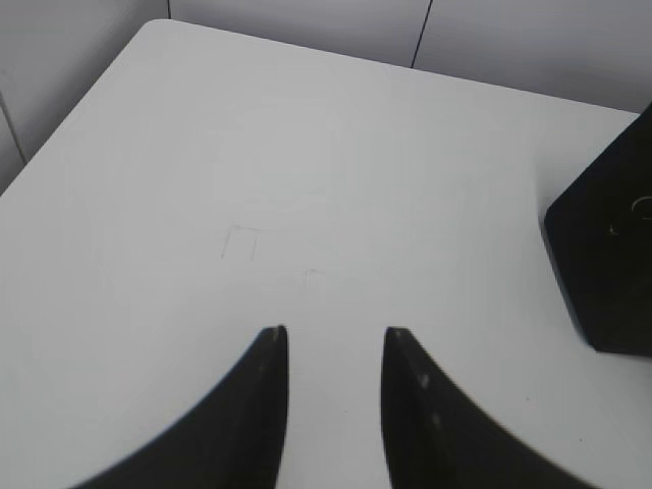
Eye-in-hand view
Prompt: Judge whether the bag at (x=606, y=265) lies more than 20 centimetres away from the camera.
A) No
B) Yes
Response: B

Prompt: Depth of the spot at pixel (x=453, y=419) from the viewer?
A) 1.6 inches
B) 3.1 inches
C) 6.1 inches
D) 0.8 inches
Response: B

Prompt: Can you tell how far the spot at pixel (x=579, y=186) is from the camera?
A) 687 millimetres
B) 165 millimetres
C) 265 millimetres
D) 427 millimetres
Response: D

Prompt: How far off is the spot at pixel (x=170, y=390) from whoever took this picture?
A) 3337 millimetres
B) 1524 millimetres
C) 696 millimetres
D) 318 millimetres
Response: D

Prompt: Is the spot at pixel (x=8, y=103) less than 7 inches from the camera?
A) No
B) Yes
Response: A

